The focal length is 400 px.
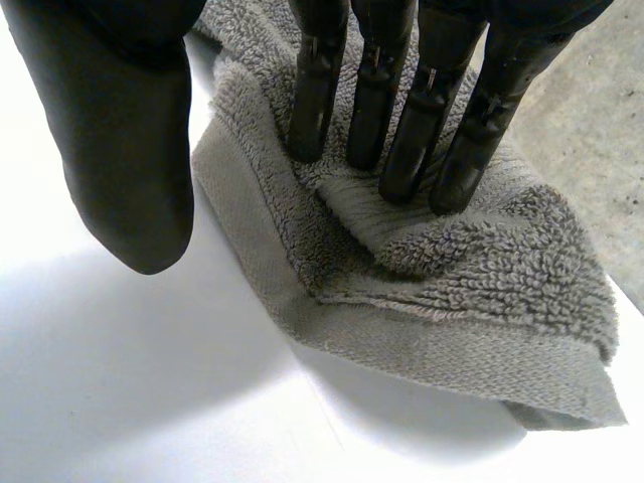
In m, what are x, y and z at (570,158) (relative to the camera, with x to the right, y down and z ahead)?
(0.343, -0.109, 0.536)

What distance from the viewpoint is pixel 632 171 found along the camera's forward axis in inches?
19.41

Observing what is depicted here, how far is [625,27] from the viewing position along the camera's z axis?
1.595ft

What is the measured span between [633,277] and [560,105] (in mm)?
245

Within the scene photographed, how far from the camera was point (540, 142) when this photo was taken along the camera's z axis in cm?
55.8

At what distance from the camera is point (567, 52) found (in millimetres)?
528

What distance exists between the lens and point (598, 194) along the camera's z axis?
1.703 ft

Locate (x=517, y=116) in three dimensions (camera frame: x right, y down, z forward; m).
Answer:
(0.291, -0.178, 0.575)

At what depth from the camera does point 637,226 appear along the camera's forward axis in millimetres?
495

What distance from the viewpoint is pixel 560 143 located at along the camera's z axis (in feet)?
1.778

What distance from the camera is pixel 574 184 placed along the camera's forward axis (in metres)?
0.536

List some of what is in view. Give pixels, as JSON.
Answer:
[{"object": "towel", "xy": [483, 283]}]
